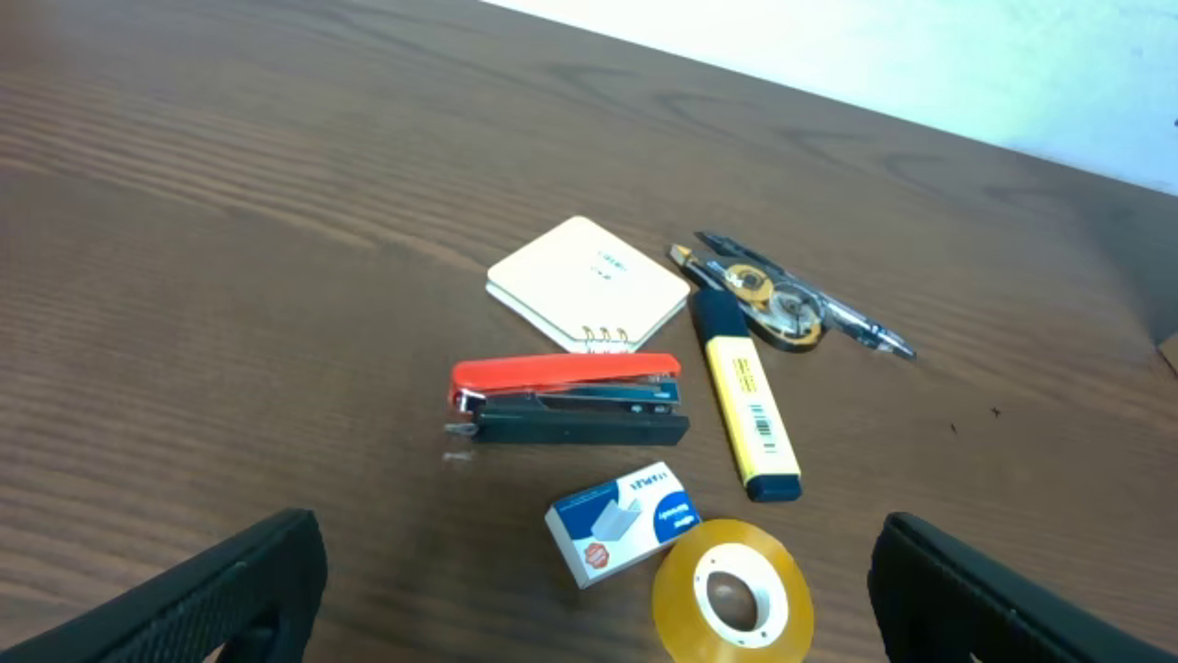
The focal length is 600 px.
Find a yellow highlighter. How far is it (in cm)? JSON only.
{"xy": [744, 413], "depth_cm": 26.9}
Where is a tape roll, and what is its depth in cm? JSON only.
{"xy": [733, 593], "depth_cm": 21.8}
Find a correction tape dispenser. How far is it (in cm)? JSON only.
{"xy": [770, 306], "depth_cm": 32.9}
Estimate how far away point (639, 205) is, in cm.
38.5
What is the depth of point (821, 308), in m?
0.345
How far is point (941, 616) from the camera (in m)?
0.077
